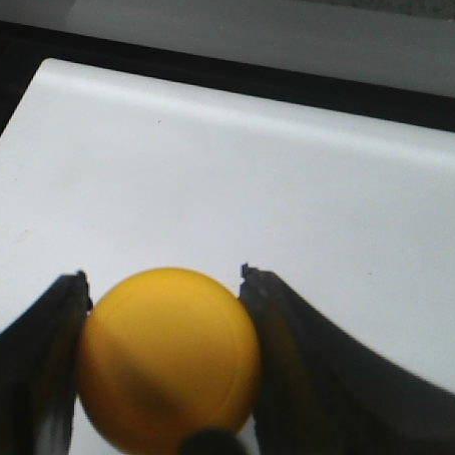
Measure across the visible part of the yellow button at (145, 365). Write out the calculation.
True span ≈ 3.8 cm
Endpoints: (79, 388), (254, 330)
Span in pixels = √((254 − 79)² + (388 − 330)²) = 184 px
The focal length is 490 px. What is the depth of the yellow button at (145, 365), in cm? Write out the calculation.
Depth = focal length × true span / span in pixels = 490 × 3.8 / 184 = 10.1 cm
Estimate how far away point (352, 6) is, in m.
0.161
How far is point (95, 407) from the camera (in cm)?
9.9
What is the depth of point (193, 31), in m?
0.208
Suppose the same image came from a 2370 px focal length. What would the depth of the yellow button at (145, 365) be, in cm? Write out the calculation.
Depth = focal length × true span / span in pixels = 2370 × 3.8 / 184 = 48.9 cm
